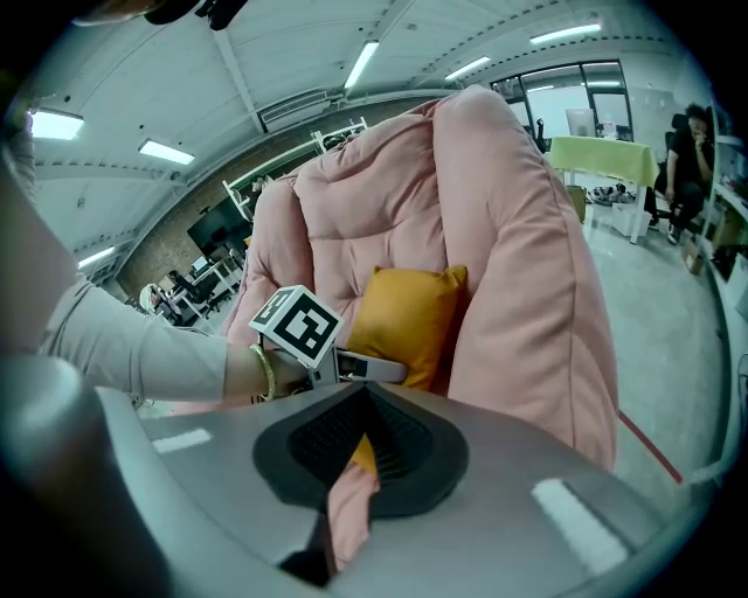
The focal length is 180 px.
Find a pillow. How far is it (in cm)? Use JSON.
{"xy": [406, 310], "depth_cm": 23.8}
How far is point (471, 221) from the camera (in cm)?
20.9
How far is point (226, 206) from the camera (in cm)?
266.2
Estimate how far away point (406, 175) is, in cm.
29.4
